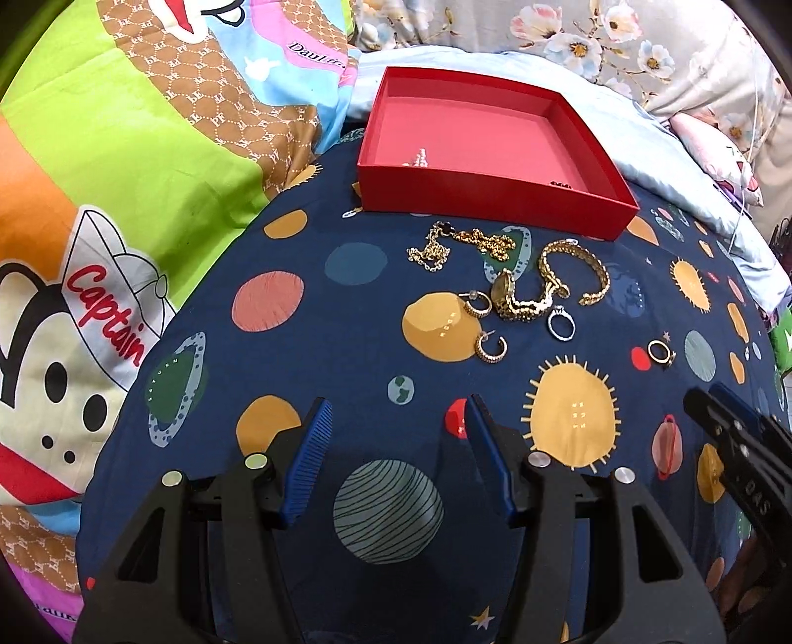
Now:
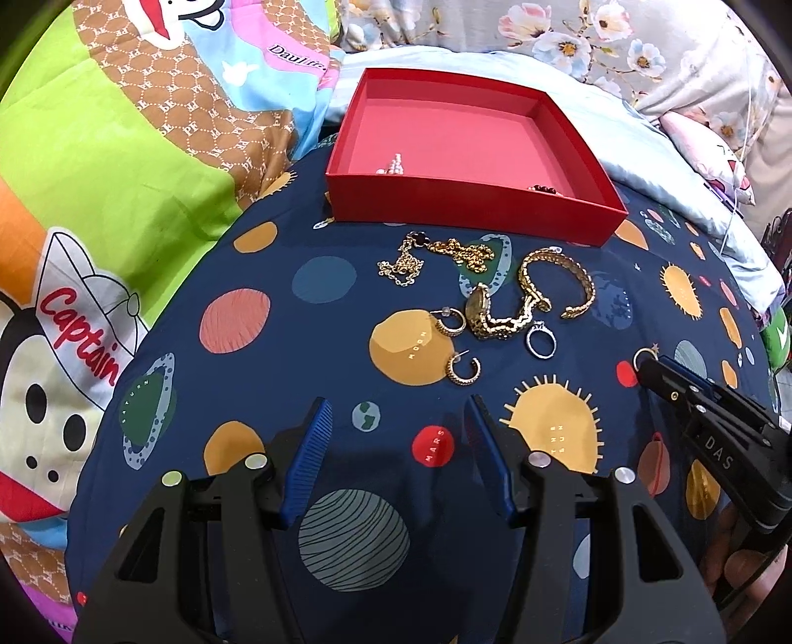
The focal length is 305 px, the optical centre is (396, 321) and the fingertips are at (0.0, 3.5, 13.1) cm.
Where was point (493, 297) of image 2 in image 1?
[516, 282]
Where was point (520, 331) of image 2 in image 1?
[542, 314]
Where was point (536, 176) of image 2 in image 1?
[552, 173]
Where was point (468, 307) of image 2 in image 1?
[494, 290]
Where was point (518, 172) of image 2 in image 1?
[535, 168]
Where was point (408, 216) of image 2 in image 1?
[434, 207]
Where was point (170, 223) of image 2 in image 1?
[201, 207]
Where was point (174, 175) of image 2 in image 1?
[205, 162]
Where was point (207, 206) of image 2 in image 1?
[237, 194]
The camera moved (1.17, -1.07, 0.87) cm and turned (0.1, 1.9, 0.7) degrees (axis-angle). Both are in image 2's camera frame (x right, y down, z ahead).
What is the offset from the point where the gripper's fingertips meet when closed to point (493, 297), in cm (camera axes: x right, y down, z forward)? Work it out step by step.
Match in image 1: (516, 282)
Lens distortion: too large to triangulate
Depth by eye ≈ 18.4 cm
Right of the camera ≈ 6.1 cm
Down from the camera ≈ -1.5 cm
Offset = (right, down, depth) − fingertips = (6.1, -1.5, 18.4) − (0.0, 3.5, 13.1) = (6.1, -5.0, 5.3) cm
Between the fingers? no
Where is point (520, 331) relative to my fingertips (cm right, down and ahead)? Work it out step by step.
Match in image 1: (542, 314)
Lens distortion: too large to triangulate
Depth by eye ≈ 17.0 cm
Right of the camera ≈ 7.4 cm
Down from the camera ≈ 0.6 cm
Offset = (right, down, depth) − fingertips = (7.4, 0.6, 17.0) − (0.0, 3.5, 13.1) = (7.4, -2.9, 3.9) cm
Between the fingers? no
